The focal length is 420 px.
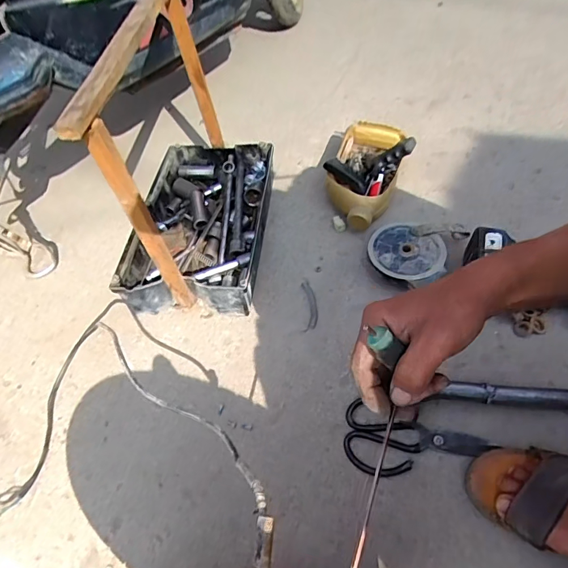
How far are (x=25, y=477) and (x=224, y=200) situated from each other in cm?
51.5

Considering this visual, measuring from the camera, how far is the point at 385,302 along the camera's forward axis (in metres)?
0.34

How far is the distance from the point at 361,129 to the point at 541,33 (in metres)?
0.34

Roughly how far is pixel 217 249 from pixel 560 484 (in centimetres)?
57.7

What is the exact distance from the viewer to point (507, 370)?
57.6 cm

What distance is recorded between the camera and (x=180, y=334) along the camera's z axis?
669 mm

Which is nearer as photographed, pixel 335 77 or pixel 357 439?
pixel 357 439

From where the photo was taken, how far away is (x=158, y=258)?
1.880 feet

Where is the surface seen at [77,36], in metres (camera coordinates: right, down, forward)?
(-0.312, -0.373, 0.629)

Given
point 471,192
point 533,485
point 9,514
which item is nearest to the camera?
point 533,485

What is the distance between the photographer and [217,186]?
782mm

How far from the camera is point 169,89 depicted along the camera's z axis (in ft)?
3.12

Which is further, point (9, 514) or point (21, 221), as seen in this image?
point (21, 221)

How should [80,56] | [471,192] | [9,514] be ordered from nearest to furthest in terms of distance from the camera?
[9,514] → [80,56] → [471,192]

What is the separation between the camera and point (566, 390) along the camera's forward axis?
0.53m

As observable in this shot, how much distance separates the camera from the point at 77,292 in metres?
0.72

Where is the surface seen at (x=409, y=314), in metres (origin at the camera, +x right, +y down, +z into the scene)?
(0.098, 0.024, 0.326)

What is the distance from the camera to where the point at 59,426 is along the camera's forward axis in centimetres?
59.4

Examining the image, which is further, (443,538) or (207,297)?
(207,297)

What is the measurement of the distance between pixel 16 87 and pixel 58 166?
0.41 meters

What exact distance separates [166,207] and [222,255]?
160 millimetres

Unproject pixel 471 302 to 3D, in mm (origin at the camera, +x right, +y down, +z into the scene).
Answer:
(146, 14, 325)

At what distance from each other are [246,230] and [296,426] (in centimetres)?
35.1
